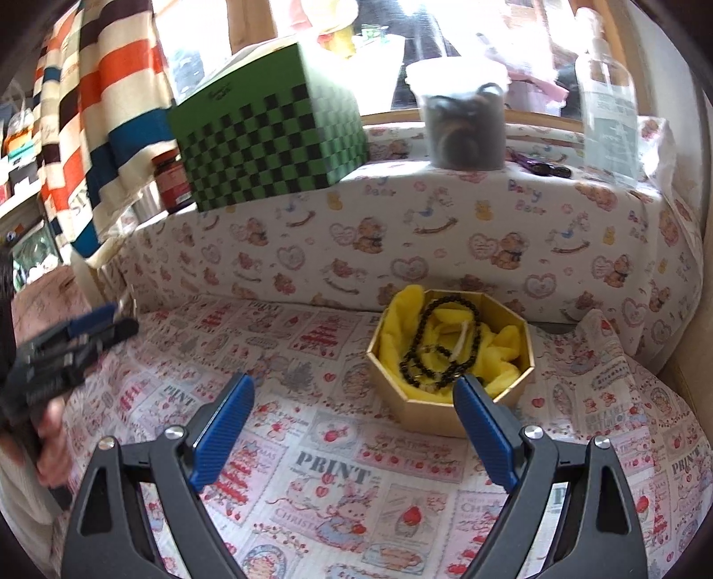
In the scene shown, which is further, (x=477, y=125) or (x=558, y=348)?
(x=558, y=348)

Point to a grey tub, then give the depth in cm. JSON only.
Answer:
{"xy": [463, 116], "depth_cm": 17.4}

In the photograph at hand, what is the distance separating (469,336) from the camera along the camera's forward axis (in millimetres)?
207

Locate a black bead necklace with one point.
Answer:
[440, 338]

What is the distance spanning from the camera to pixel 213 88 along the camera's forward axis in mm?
165

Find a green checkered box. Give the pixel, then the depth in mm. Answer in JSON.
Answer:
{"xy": [267, 133], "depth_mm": 187}

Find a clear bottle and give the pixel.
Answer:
(611, 98)

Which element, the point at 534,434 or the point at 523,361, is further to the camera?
the point at 523,361

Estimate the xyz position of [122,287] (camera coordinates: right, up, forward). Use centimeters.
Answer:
(-55.2, 3.2, 47.2)

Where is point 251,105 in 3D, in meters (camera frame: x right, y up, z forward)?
(-0.086, 0.163, 0.172)

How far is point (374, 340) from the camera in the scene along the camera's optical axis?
198 millimetres

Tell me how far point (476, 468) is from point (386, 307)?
0.629ft

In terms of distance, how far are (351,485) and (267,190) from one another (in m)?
0.244

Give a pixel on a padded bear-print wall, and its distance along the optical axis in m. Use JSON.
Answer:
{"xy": [445, 240], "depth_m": 0.227}

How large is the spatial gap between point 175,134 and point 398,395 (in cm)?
32.5

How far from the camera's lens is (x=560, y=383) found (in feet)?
0.548

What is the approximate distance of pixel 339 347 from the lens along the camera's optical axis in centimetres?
25.4

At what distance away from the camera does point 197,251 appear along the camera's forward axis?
1.105ft

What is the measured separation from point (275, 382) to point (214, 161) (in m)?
0.220

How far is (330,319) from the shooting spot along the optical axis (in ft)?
0.968

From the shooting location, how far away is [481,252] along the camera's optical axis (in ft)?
0.726

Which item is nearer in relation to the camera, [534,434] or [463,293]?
[534,434]
